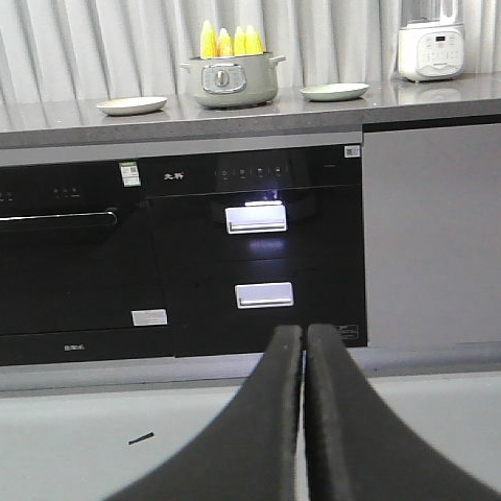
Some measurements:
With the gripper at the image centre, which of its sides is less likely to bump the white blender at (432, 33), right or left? Left.
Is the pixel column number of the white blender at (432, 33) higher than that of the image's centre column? Yes.
